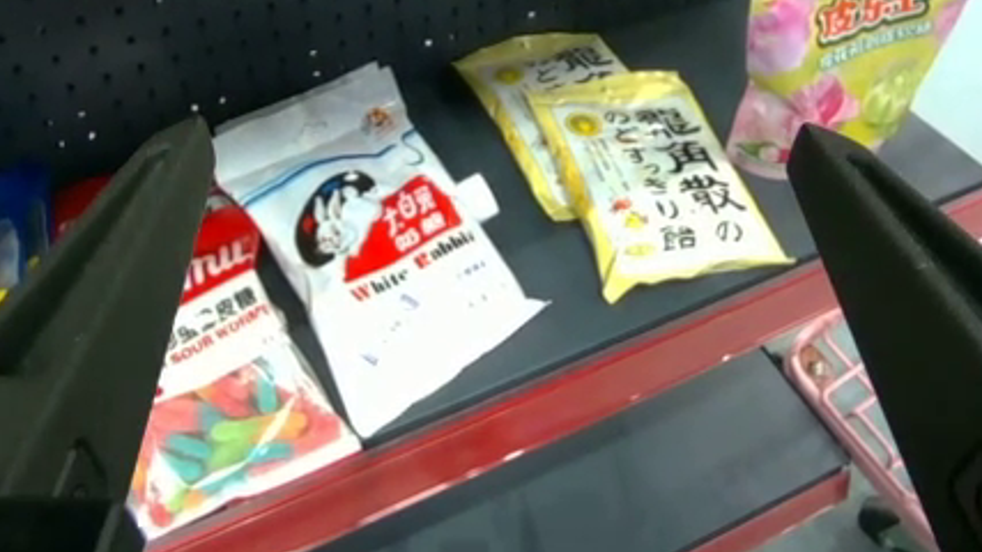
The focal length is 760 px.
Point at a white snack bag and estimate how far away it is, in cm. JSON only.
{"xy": [330, 169], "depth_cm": 50.2}
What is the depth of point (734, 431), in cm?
84.8
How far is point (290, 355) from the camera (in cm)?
43.7
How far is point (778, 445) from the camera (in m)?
0.84
